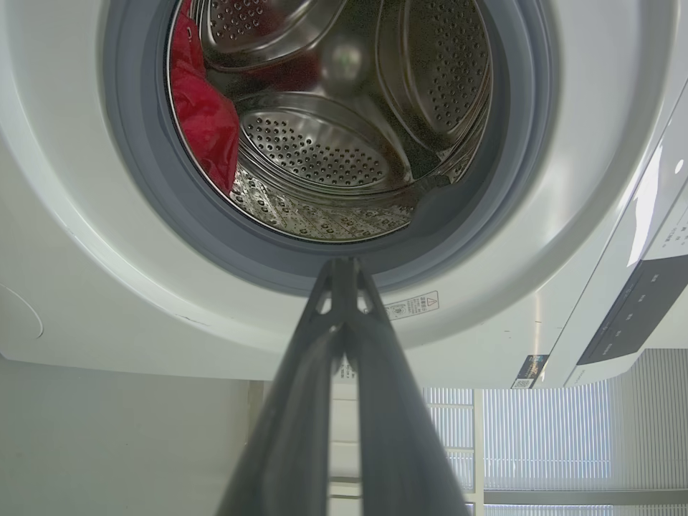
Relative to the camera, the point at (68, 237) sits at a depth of 0.331 m.
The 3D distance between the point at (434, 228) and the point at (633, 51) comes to 0.203 m.
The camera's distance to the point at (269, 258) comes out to 0.384 m.
